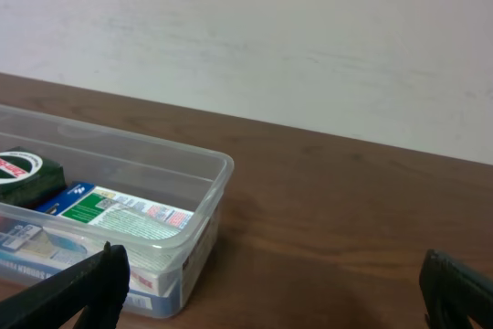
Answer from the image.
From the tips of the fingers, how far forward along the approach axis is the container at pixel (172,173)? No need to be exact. 21 centimetres
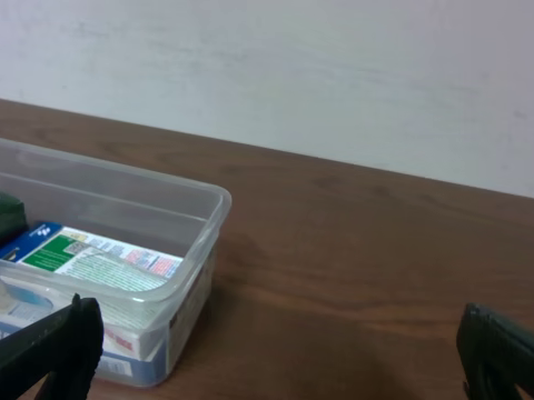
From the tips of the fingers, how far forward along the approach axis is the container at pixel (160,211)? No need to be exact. 21 centimetres
